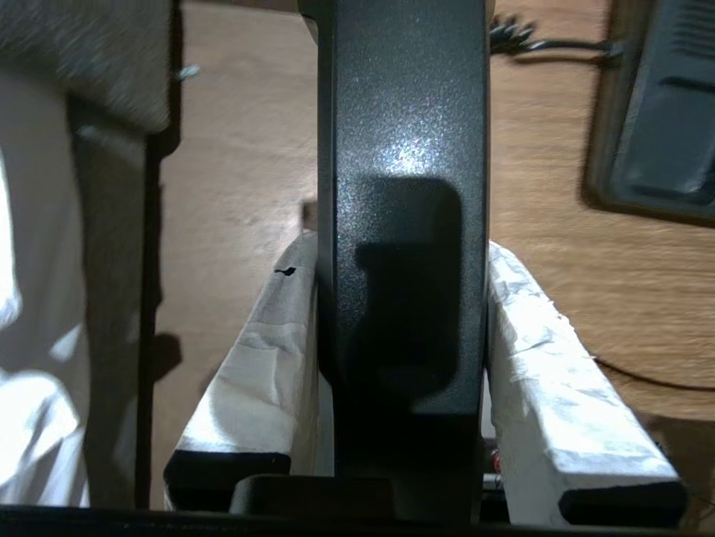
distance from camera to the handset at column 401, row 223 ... 8.8cm
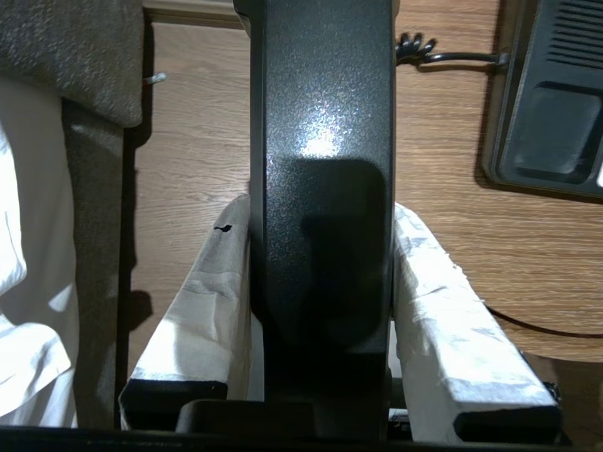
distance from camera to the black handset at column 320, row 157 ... 9.4cm
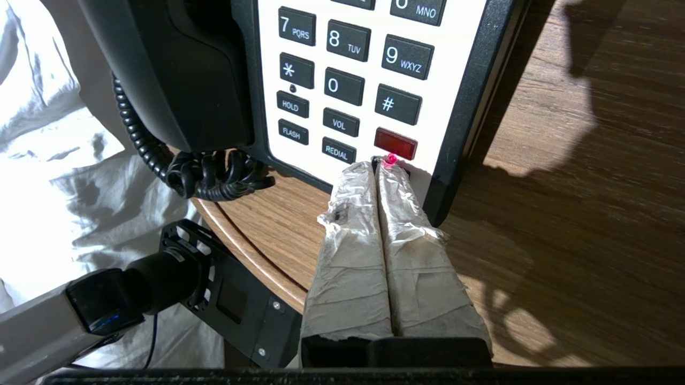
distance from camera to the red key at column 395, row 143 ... 11.4cm
